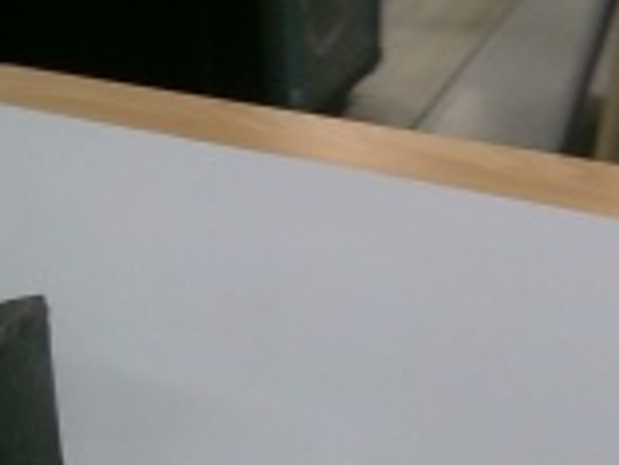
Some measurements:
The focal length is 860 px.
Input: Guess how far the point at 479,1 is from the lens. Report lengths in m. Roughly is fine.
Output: Looks like 2.79m.
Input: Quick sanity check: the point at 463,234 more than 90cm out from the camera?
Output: no
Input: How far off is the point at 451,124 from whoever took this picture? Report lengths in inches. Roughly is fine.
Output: Maybe 81in.
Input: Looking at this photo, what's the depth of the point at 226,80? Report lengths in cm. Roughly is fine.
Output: 163cm or so.
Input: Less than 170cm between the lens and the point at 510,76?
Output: no
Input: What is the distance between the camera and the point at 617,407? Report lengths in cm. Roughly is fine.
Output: The depth is 30cm.
